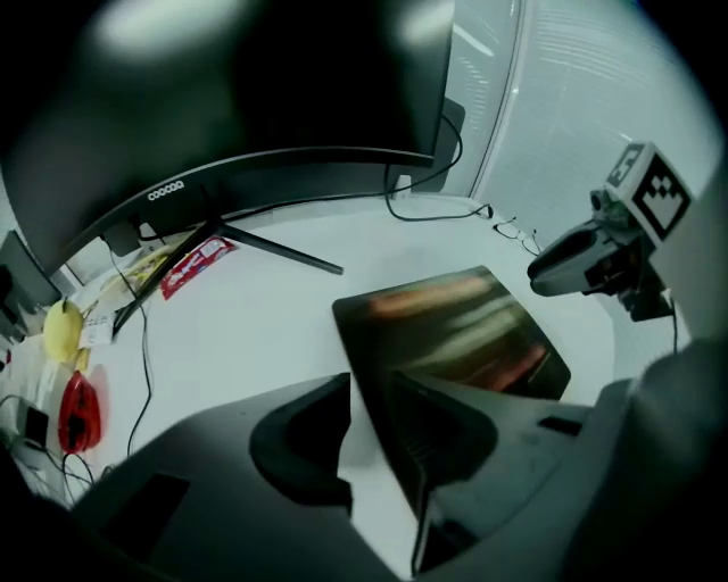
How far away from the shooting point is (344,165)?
28.6cm

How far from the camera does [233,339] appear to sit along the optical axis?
13.0 centimetres

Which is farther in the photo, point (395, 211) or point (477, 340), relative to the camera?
point (395, 211)

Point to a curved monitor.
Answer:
(228, 102)

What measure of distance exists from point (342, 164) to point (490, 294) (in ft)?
1.099

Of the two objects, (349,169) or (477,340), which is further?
(349,169)

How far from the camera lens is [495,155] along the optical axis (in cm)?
41.4

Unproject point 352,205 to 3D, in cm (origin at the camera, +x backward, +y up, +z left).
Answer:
(-33.0, 17.7, 2.8)

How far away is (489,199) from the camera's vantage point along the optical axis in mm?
506

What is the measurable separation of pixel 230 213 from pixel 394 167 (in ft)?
1.135

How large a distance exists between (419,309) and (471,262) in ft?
0.501

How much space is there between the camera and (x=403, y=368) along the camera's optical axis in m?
0.128

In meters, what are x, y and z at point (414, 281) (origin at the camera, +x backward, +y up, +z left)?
(-0.203, 0.012, -0.059)

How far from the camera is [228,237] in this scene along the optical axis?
7.82 inches

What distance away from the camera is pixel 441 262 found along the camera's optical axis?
0.236 m

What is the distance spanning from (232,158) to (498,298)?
33.7cm

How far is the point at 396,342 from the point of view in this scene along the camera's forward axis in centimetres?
14.9

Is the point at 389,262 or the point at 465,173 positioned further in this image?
the point at 465,173
